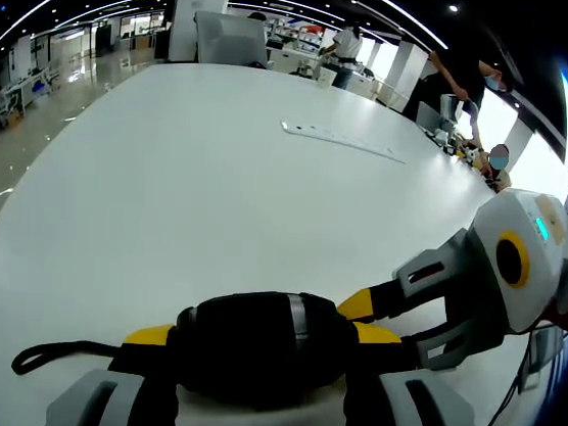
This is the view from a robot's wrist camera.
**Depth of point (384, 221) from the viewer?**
approximately 27.2 cm

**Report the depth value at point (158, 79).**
approximately 47.7 cm

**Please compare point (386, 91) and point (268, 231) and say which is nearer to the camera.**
point (268, 231)

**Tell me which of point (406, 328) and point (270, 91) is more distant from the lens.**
point (270, 91)

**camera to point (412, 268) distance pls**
approximately 12.4 cm

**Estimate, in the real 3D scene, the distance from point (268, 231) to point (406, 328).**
approximately 17.6 cm

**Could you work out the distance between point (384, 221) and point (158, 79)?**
approximately 69.0 cm

